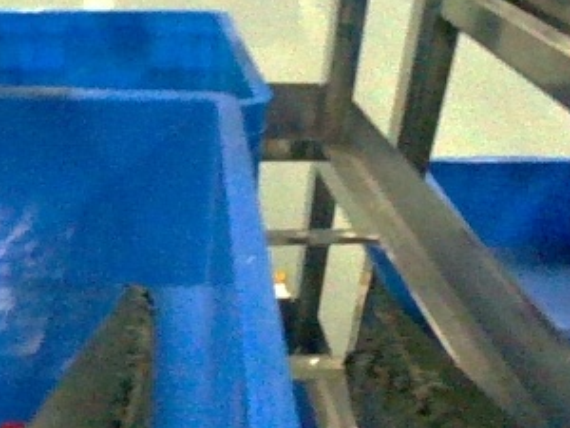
What depth does the camera see the slanted steel rail at pixel column 510, row 297 at? Roughly is fine. Write numbers in words. sixty-one centimetres
distance from camera to the spot at pixel column 223, row 193? Roughly is fine. Write numbers in words. forty-six centimetres
From the slanted steel rail at pixel column 510, row 297, how far is the spot at pixel column 327, row 52? Roughly is fine. Write numbers in words. forty-eight centimetres
Please report the distance between the lens and the spot at pixel column 120, row 29. Roughly is fine. Write numbers in words. ninety-four centimetres
Tell me the distance from the viewpoint to the spot at pixel column 348, row 69. Roughly is fine. Write numbers in words. ninety-nine centimetres
What's the range from the camera to the spot at pixel column 95, row 229? Roughly is fine. Write numbers in words. sixty-one centimetres
Looking at this photo, what's the depth of the spot at pixel column 470, row 276? Roughly is fine. Write numbers in words. sixty-eight centimetres
